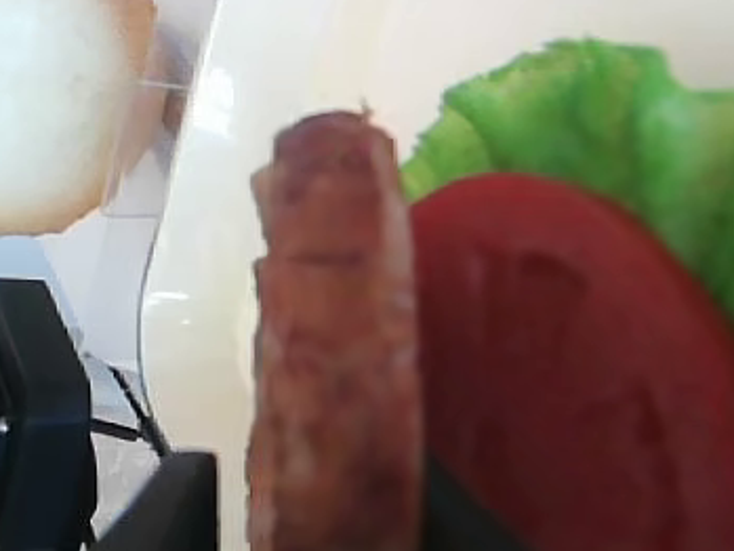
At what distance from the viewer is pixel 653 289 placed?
12.3cm

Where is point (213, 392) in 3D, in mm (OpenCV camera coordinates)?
(-41, 31, 268)

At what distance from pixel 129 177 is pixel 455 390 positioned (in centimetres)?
18.9

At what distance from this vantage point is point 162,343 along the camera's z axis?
0.883 ft

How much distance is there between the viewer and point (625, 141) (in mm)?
134

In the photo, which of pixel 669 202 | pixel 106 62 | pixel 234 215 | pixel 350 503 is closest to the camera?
pixel 350 503

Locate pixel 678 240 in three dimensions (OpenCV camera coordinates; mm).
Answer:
(37, -4, 127)

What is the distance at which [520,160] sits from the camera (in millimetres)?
155

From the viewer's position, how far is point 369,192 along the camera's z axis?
0.104m

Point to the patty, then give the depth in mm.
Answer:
(337, 533), 98 mm

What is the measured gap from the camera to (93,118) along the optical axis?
0.965ft

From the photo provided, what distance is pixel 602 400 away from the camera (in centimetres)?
12.9

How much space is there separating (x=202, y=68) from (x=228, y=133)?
0.055 feet

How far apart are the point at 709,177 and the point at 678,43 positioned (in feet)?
0.134

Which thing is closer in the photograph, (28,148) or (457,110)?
(457,110)

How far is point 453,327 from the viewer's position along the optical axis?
15.2 cm

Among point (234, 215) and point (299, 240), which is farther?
point (234, 215)

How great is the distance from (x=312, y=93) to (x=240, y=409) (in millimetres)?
84
